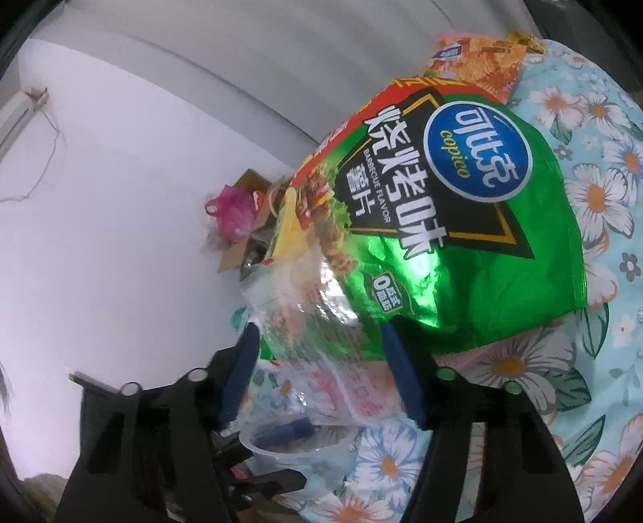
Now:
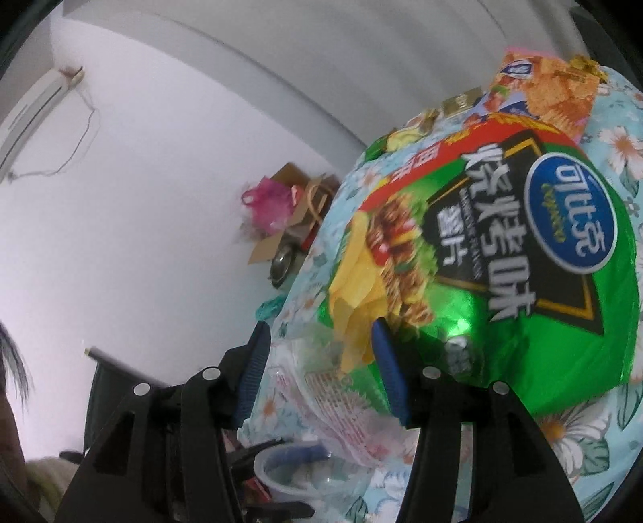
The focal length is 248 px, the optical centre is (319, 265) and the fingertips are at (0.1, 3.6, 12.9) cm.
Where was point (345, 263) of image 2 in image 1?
[281, 235]
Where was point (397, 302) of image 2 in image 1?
[321, 257]
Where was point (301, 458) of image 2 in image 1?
[286, 432]
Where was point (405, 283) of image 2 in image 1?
[325, 239]
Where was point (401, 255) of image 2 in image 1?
[320, 215]
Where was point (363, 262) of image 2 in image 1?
[295, 230]
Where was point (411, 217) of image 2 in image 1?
[326, 182]
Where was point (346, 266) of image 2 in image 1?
[283, 237]
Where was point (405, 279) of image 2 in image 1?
[325, 235]
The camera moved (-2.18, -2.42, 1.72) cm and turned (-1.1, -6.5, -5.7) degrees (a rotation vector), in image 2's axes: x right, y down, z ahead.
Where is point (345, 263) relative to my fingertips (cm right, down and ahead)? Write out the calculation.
Same point in image 1: (281, 235)
Lens distortion: small
Corrected for the turn = (281, 235) rotated by (1.1, 6.5, 5.7) degrees = (313, 228)
Shift in y = 228 - 263 = -35 px
Pixels from centre = 228 - 265 = -37 px
Depth = (focal length * move down - pixels from centre * move ahead) / shift = (248 * (-2.42) - (-37) * 1.72) / (-35) = (-600.16 - (-63.64)) / (-35) = -536.52 / (-35) = 15.3 cm
Right of the camera = (x - centre x) * depth / focal length = (345 - 319) * 15.3 / 248 = 1.6 cm
Down from the camera = (y - centre y) * depth / focal length = (263 - 265) * 15.3 / 248 = -0.1 cm
From the fingertips = (right, down, depth) - fingertips = (1.6, -0.1, 15.3) - (0.1, 3.6, 12.9) = (1.5, -3.7, 2.4) cm
Between the fingers? no
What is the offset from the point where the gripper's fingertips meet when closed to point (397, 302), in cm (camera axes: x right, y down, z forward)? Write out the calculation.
Same point in image 1: (321, 257)
Lens distortion: small
Corrected for the turn = (321, 257) rotated by (1.1, 6.5, 5.7) degrees = (350, 254)
Shift in y = 254 - 302 = -48 px
Pixels from centre = 254 - 265 = -11 px
Depth = (focal length * move down - pixels from centre * move ahead) / shift = (248 * (-2.42) - (-11) * 1.72) / (-48) = (-600.16 - (-18.92)) / (-48) = -581.24 / (-48) = 12.1 cm
Right of the camera: about 4.0 cm
Down from the camera: about 1.9 cm
From the fingertips = (right, down, depth) - fingertips = (4.0, 1.9, 12.1) - (0.1, 3.6, 12.9) = (3.9, -1.7, -0.8) cm
Between the fingers? no
